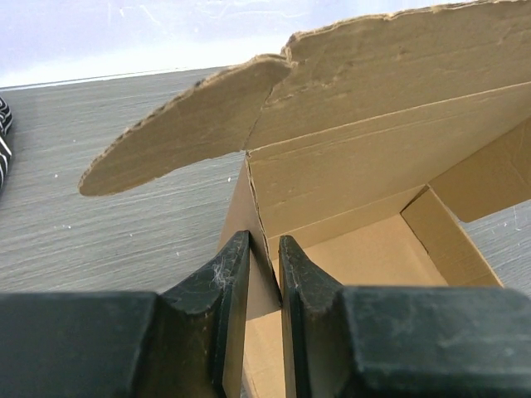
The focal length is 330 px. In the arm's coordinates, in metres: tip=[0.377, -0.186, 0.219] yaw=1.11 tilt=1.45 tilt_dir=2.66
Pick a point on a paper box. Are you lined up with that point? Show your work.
Paper box: pixel (386, 123)
Spot straight below the gripper: (261, 237)
Offset right in the picture ≈ 0.057 m
Offset up in the picture ≈ 0.052 m
Picture right, in the arm's axes = (cos(yaw), sin(yaw)) = (cos(1.11), sin(1.11)) = (0.445, 0.896)
Picture up, in the arm's axes = (-sin(yaw), cos(yaw)) = (-0.896, 0.445)
Move = offset right · picture right + offset up · picture up = 0.057 · (0.445, 0.896) + 0.052 · (-0.896, 0.445) = (-0.021, 0.074) m
Goal = tip + move = (0.377, -0.186) + (-0.021, 0.074) = (0.356, -0.112) m
Distance to move = √((-0.021)² + 0.074²) = 0.077 m
Lined up (within 0.02 m)? 0.077 ≥ 0.02, so no
